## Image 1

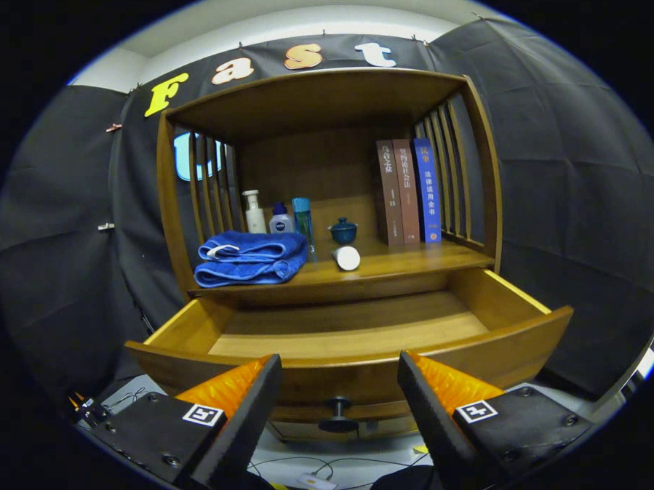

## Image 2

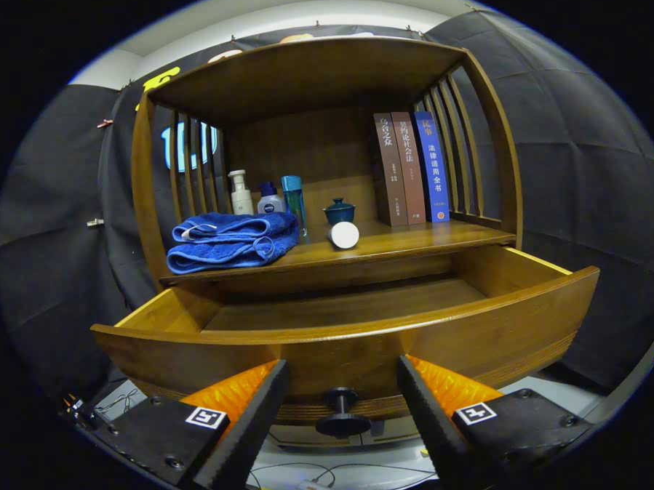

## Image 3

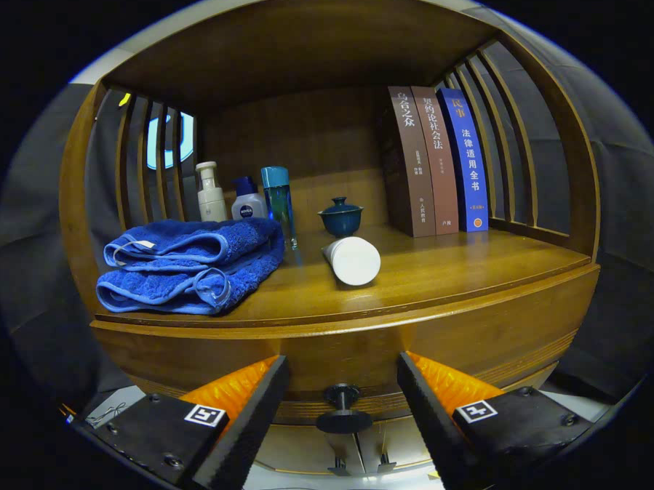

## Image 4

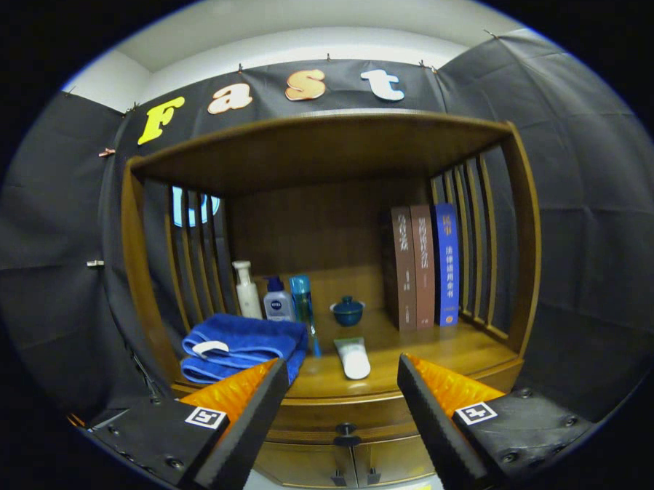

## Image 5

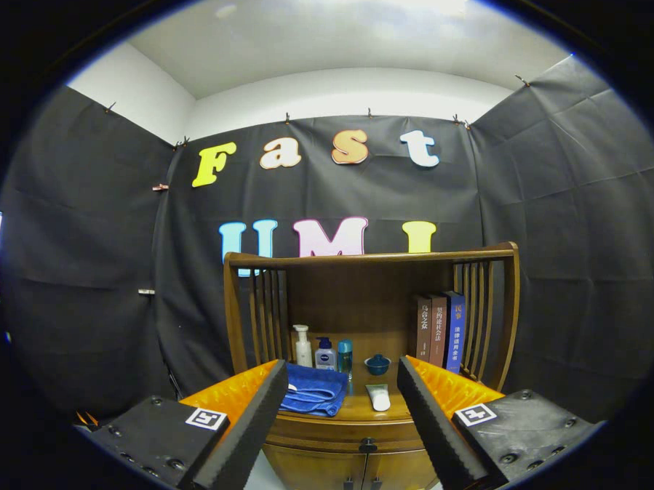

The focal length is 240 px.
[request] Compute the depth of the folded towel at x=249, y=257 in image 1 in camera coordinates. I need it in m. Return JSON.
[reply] {"estimate_m": 0.369}
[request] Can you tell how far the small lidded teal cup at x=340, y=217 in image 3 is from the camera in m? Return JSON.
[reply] {"estimate_m": 0.372}
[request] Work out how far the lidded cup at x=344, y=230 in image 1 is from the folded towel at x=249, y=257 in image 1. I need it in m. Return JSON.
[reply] {"estimate_m": 0.271}
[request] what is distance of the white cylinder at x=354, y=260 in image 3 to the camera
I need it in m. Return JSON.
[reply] {"estimate_m": 0.183}
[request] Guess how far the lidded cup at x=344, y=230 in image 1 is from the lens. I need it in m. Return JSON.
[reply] {"estimate_m": 0.574}
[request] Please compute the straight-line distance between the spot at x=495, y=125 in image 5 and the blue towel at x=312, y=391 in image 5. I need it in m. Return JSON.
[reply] {"estimate_m": 1.632}
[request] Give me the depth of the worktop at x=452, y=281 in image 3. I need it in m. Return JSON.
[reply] {"estimate_m": 0.156}
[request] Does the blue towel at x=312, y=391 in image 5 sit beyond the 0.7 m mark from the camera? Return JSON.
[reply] {"estimate": false}
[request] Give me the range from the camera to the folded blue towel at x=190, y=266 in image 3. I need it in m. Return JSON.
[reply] {"estimate_m": 0.165}
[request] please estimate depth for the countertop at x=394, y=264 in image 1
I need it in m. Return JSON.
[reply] {"estimate_m": 0.378}
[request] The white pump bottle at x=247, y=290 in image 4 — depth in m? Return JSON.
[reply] {"estimate_m": 0.475}
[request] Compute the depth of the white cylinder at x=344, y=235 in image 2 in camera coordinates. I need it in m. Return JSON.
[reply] {"estimate_m": 0.327}
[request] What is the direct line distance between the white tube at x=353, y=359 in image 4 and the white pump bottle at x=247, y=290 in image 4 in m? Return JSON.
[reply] {"estimate_m": 0.277}
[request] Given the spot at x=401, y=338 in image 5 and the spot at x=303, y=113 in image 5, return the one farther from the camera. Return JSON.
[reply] {"estimate": "spot at x=303, y=113 in image 5"}
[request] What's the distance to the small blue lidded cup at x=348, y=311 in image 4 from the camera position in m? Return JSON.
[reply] {"estimate_m": 0.474}
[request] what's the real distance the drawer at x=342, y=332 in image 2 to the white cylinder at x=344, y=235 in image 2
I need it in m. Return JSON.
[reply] {"estimate_m": 0.211}
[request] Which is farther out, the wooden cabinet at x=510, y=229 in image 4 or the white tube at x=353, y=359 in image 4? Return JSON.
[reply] {"estimate": "wooden cabinet"}
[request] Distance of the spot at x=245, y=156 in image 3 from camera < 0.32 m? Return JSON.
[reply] {"estimate": false}
